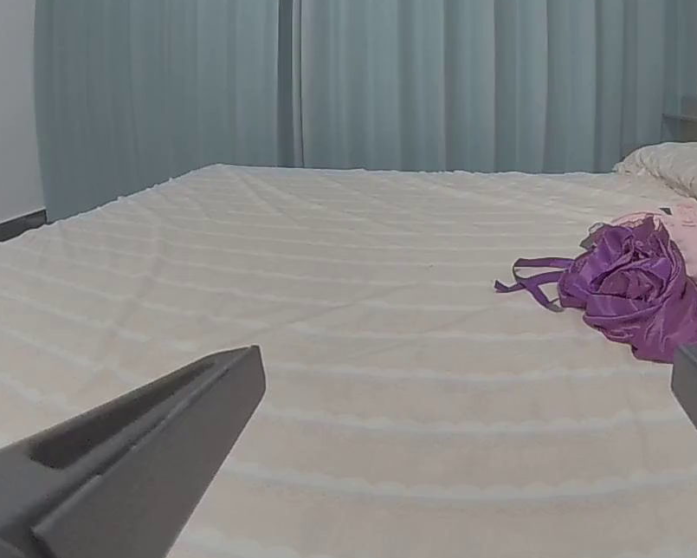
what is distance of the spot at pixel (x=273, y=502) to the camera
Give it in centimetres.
35.5 centimetres

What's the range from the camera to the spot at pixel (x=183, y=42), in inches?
71.6 inches

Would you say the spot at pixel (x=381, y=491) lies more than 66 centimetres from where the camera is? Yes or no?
no

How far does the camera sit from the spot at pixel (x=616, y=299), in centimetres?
49.4 centimetres

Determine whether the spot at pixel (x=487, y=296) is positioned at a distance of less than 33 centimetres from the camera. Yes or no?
no

